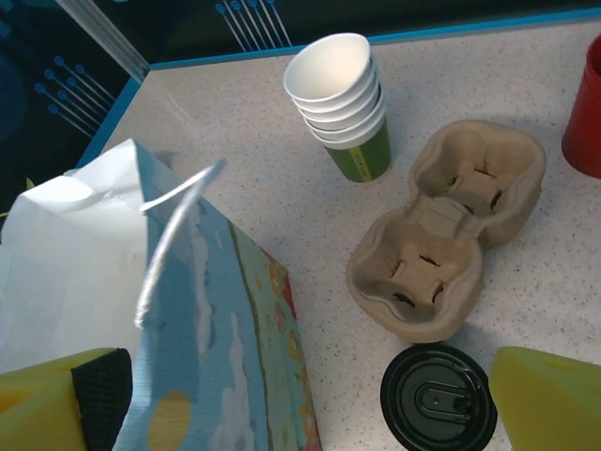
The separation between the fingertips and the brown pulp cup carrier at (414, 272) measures 28.4 cm.
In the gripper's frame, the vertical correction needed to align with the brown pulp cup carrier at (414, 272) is 12.2 cm down.
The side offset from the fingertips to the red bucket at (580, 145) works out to 27.4 cm right.
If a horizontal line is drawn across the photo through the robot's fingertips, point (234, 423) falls below it.
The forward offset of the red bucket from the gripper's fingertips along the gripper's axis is 29.3 cm.
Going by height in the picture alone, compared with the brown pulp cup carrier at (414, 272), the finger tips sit lower.
